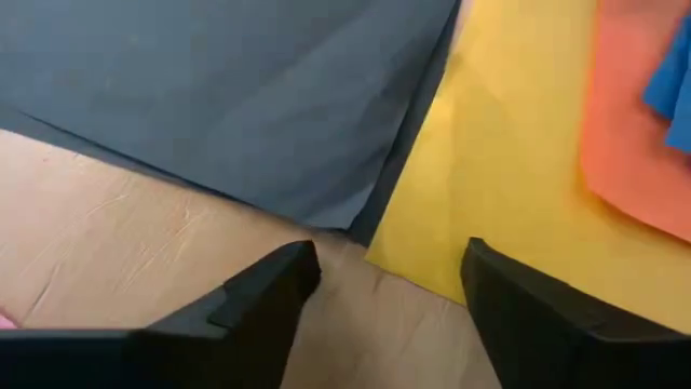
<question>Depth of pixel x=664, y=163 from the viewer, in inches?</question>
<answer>4.3 inches</answer>
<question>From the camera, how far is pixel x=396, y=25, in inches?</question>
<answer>5.0 inches</answer>
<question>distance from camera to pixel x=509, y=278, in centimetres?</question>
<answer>7.8 centimetres</answer>
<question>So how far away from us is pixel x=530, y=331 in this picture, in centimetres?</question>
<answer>7.1 centimetres</answer>
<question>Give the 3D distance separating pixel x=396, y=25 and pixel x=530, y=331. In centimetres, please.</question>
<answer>10.7 centimetres</answer>
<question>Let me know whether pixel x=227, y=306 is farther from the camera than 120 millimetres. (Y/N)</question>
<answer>N</answer>
